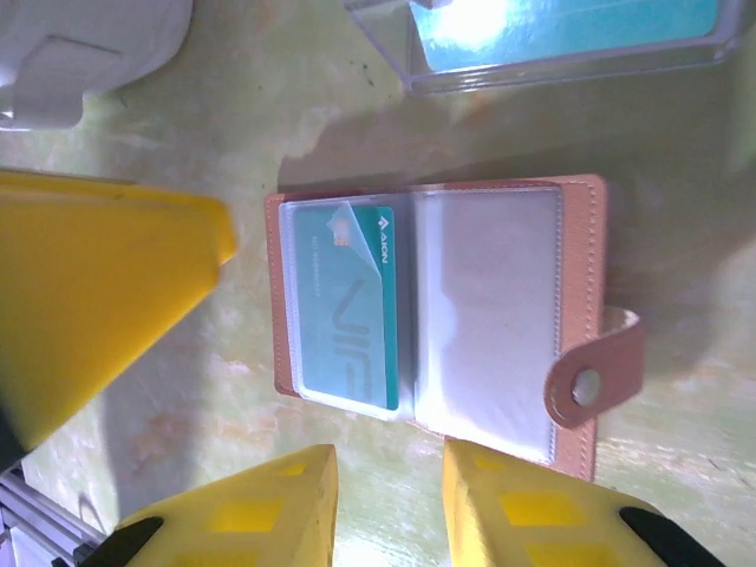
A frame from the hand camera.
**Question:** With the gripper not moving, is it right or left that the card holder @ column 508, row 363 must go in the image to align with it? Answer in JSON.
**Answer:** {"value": "left"}

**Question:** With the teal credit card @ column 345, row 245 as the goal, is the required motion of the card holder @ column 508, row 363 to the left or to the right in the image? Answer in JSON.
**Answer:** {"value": "left"}

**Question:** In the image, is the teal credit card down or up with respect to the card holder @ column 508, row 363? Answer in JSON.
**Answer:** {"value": "up"}

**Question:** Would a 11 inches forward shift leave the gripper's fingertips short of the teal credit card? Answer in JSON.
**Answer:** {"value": false}

